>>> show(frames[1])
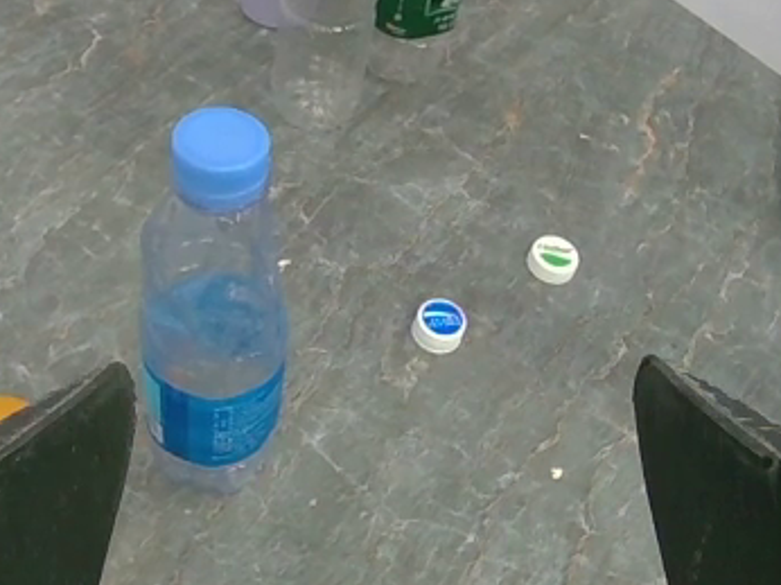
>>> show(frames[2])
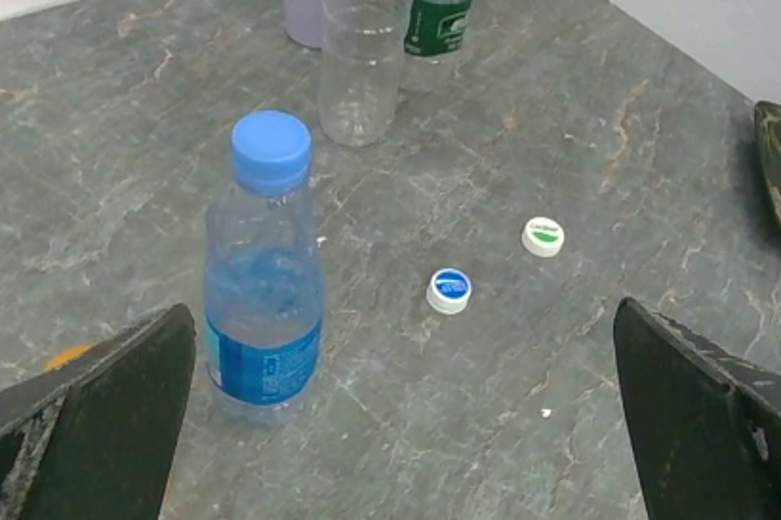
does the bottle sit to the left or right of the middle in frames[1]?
Left

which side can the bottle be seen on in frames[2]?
Left

